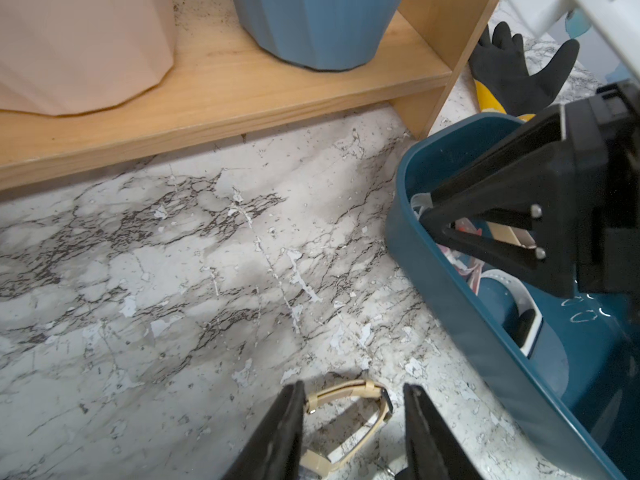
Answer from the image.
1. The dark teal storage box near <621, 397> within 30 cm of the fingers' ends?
yes
